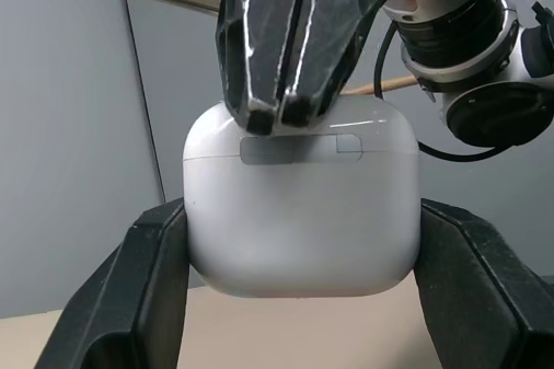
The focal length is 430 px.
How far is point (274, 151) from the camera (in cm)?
8.4
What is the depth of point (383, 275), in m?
0.09
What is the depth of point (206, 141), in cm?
8.6
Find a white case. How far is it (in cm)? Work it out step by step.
Position in the image: (300, 200)
Opposite edges: (184, 203), (420, 194)
Apparent size = √((420 - 184)² + (203 - 194)²) = 236 px
Real size ≈ 4.8 cm
Depth = focal length × real size / apparent size = 430 × 4.8 / 236 = 8.7 cm
